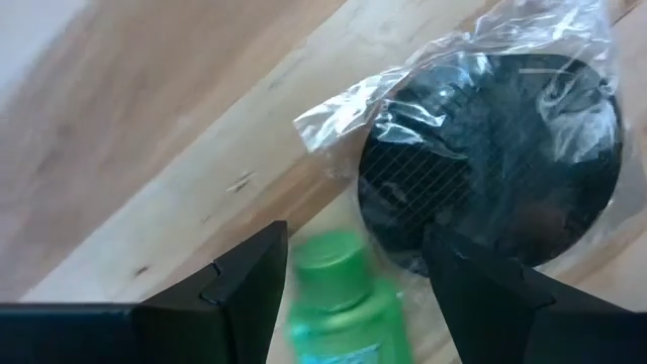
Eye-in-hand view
Alignment to the green bottle at (348, 302), two components please: lateral and vertical. I need it in cm.
left 0.3 centimetres, down 1.2 centimetres
